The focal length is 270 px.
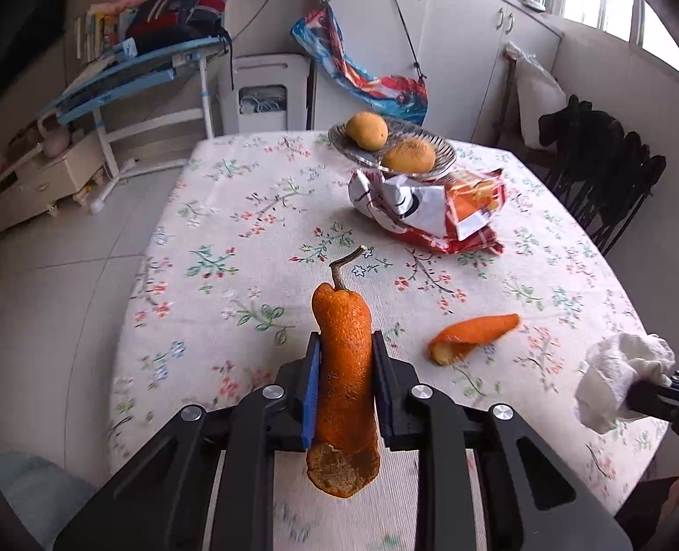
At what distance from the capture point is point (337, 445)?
0.09m

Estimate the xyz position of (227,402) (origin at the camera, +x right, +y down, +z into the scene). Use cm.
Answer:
(-5.7, 6.5, 11.9)

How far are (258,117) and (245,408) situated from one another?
1150 millimetres

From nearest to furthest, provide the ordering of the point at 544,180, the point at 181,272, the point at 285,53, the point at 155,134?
the point at 181,272 < the point at 285,53 < the point at 544,180 < the point at 155,134

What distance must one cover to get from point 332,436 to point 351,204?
0.607ft

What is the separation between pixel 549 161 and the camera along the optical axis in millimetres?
865

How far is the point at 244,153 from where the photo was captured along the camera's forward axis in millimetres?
269

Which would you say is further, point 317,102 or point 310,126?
point 310,126

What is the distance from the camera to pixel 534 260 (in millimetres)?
209

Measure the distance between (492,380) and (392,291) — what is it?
8.8 centimetres

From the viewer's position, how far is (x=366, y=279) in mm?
179

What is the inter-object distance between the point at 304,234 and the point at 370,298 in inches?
2.77

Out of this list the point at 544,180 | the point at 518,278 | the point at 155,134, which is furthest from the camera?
the point at 155,134

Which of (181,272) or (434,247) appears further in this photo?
(434,247)

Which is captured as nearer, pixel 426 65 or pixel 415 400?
pixel 415 400

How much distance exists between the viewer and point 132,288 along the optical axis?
0.494 ft

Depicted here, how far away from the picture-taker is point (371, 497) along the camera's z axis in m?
0.10

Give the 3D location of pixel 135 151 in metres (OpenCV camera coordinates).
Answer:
(-1.114, -0.668, 1.050)

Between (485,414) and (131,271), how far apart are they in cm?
93.3

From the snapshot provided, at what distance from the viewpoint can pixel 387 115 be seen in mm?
957

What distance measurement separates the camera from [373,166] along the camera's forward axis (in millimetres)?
258

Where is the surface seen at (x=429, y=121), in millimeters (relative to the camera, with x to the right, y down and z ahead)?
(413, -708, 1049)

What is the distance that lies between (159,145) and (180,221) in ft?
4.45
